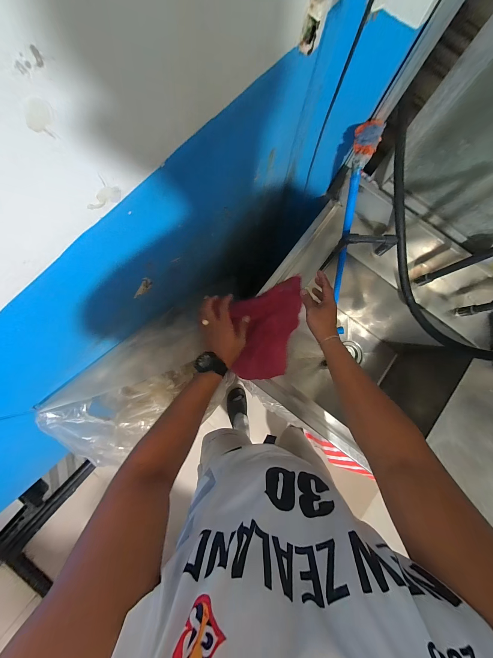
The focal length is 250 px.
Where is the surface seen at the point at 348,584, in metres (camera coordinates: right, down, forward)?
(0.095, 0.238, 0.229)

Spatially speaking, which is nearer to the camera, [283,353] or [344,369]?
[344,369]

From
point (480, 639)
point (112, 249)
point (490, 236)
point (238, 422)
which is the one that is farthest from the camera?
point (238, 422)

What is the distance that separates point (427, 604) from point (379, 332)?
3.176 feet

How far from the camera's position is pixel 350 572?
0.239 m

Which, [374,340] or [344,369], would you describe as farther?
[374,340]

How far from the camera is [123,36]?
0.215 m

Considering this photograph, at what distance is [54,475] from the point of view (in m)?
1.295

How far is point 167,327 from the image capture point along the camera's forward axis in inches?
28.09

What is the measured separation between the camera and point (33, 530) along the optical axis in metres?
1.267

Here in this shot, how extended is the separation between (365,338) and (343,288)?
0.241 meters

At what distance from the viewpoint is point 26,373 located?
44.4 centimetres

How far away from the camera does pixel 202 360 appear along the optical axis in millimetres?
534

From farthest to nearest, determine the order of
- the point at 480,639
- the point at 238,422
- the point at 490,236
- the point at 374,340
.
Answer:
the point at 238,422 > the point at 374,340 > the point at 490,236 > the point at 480,639

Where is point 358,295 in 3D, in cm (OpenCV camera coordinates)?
(46.4, -14.0, 101.7)

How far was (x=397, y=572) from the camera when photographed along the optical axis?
22.8 centimetres

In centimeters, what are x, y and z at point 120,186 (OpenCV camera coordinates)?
(-16.2, -18.2, 31.6)

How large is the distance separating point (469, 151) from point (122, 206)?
0.788 m

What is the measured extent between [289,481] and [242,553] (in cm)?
16.8

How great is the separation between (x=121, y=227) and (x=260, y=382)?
1.593ft

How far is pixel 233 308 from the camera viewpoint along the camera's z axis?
2.184ft

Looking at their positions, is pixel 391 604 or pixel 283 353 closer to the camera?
pixel 391 604

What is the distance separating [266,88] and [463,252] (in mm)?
624
